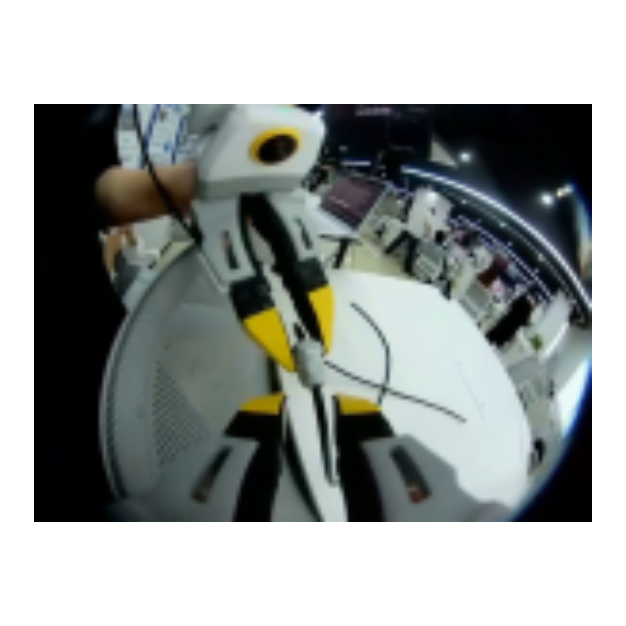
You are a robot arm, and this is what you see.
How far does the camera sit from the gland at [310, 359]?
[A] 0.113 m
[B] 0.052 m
[A]

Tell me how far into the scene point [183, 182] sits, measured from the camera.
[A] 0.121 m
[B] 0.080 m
[B]

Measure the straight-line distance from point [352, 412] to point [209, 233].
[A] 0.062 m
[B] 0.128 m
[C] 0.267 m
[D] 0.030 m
[B]

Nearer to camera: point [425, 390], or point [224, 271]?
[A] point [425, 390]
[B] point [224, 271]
[B]

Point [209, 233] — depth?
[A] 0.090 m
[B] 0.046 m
[A]

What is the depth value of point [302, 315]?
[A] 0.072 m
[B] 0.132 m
[B]

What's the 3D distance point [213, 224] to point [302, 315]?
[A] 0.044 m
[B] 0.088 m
[B]

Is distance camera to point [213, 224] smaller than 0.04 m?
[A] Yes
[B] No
[B]

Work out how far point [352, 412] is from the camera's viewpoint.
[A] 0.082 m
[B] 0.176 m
[A]

